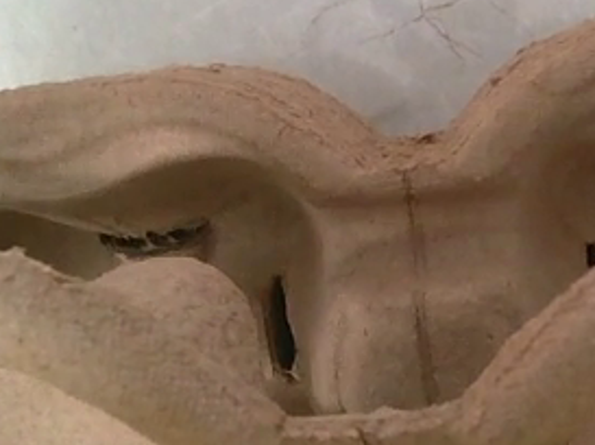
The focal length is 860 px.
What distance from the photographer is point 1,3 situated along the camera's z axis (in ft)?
0.723

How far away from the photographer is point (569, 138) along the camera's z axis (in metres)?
0.093

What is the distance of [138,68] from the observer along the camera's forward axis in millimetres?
218

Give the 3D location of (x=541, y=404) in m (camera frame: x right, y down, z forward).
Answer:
(0.020, 0.015, 0.069)

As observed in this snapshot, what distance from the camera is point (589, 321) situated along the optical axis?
2.64 inches

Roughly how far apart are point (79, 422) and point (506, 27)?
143mm

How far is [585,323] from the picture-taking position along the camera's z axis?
2.65 inches

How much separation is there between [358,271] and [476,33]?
0.125m

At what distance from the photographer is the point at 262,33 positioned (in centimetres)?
21.1

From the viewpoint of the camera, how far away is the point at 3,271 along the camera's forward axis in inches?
2.93

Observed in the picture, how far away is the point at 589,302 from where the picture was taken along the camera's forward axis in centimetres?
6.8

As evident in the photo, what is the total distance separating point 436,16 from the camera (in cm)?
20.2

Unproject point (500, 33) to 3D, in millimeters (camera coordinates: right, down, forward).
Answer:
(49, -45, 201)

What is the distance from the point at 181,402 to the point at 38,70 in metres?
0.166

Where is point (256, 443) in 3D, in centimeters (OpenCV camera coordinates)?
(-0.3, 1.9, 7.4)

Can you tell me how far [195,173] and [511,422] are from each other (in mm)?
46
